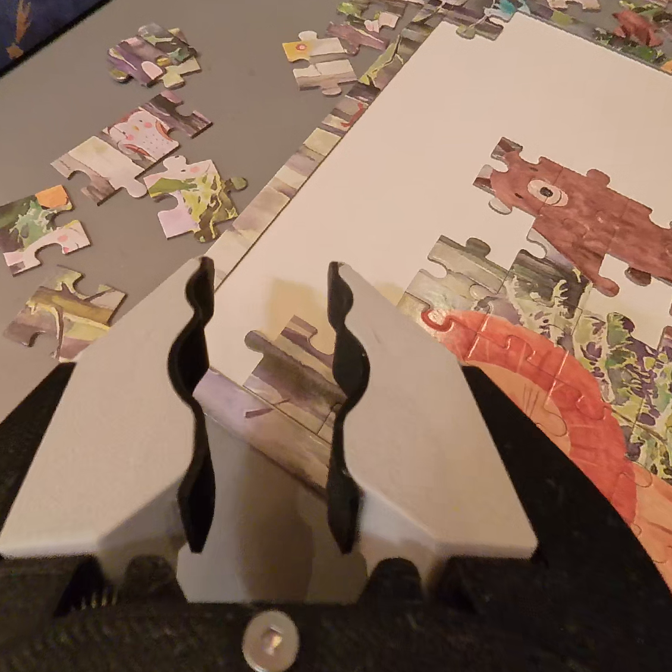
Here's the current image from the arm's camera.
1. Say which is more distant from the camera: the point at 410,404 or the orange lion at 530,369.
the orange lion at 530,369
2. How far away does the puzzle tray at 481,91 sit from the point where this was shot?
25.1 cm
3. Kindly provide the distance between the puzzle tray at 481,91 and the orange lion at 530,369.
15.0 cm
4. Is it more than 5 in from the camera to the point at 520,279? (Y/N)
Y
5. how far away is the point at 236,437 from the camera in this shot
16.3 cm
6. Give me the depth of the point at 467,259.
20.8 cm
